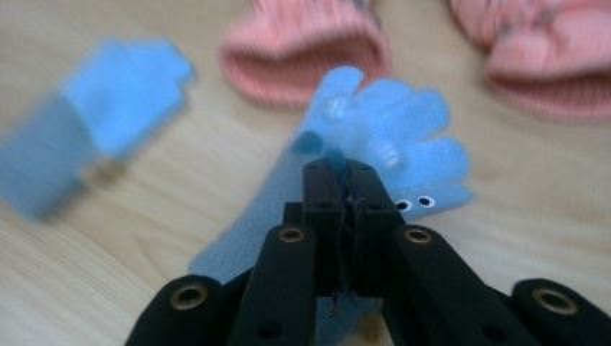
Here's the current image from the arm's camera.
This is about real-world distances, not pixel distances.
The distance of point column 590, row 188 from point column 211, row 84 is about 0.214 m.
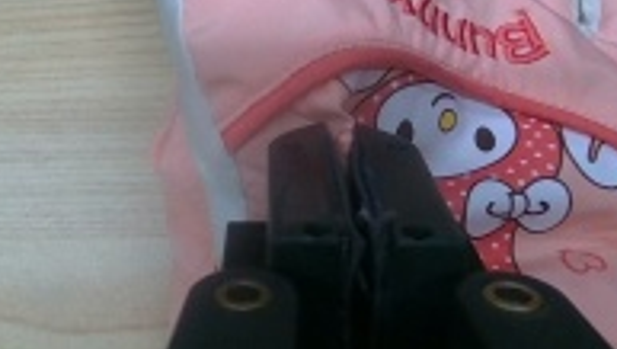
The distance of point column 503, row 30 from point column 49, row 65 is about 0.105 m.
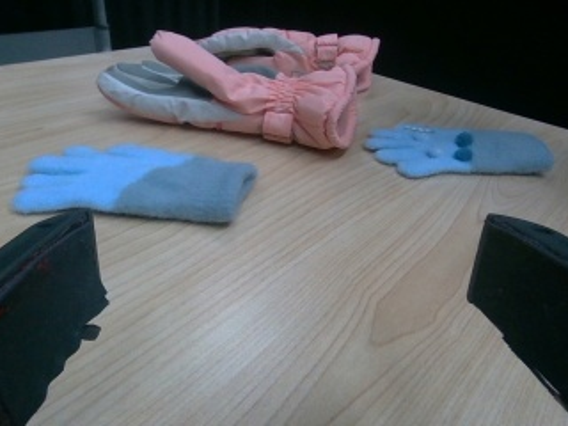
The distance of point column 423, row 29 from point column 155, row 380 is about 0.563 m.
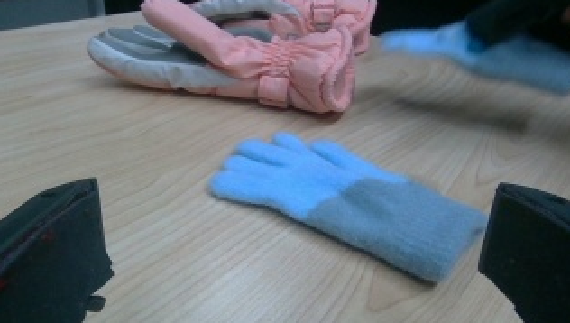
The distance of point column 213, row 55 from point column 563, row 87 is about 0.245 m.
